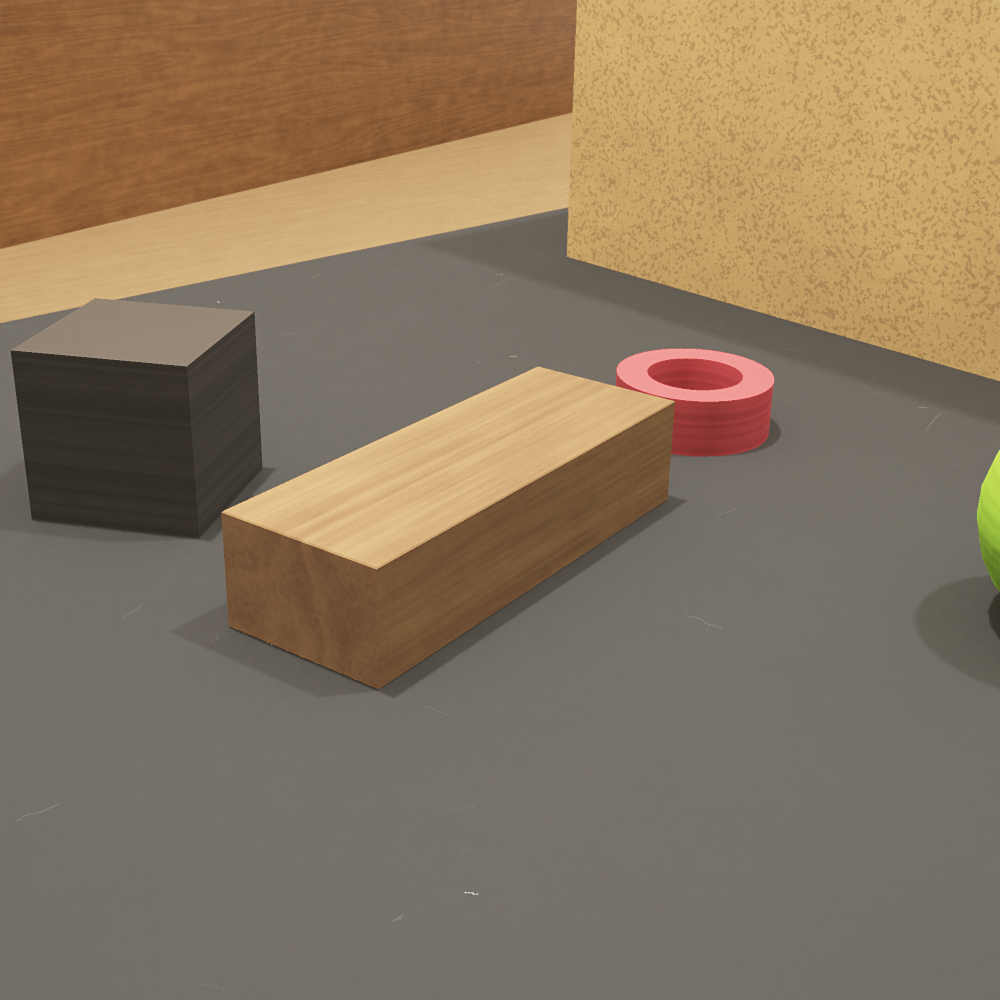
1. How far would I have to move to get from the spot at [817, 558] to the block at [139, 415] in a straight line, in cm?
19.1 cm
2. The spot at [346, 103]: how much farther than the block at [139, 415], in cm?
443.0 cm
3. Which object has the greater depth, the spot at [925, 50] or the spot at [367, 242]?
The spot at [367, 242]
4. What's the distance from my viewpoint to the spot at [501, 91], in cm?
552.5 cm
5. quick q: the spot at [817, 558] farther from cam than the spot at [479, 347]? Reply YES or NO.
NO
